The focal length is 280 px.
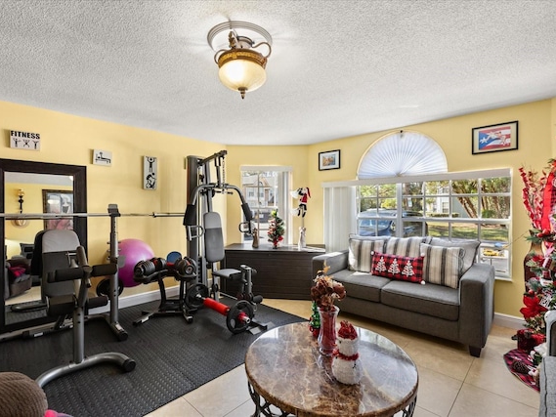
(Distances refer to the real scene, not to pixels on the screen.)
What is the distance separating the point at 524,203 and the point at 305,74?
2.44 meters

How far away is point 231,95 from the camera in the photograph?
2707mm

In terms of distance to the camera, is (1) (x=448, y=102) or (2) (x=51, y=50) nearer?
(2) (x=51, y=50)

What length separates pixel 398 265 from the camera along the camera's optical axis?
3.14m

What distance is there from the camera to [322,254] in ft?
12.8

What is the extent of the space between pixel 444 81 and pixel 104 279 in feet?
13.3

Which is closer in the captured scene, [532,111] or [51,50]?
[51,50]

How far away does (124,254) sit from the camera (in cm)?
323

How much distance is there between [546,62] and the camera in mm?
2095

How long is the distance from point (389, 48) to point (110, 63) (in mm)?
2019

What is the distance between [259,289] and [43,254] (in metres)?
2.54

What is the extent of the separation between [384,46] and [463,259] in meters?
2.30

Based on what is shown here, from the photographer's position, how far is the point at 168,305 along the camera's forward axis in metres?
3.45

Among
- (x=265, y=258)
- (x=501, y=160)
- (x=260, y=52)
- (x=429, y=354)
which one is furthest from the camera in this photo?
(x=265, y=258)

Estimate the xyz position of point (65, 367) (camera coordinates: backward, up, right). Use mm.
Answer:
(-2110, -1206, -1605)

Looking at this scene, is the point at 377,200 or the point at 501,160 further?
the point at 377,200

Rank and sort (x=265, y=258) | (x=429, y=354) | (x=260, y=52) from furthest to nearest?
(x=265, y=258)
(x=429, y=354)
(x=260, y=52)

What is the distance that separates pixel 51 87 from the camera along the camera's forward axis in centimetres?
249

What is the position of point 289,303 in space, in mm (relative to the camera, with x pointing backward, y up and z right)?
(-3846, -1303, 161)

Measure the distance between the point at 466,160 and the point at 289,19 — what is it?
9.16 feet

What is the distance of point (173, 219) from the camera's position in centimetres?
416

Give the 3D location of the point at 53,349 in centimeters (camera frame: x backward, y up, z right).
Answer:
(-256, -129, -207)

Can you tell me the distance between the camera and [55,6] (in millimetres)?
1495
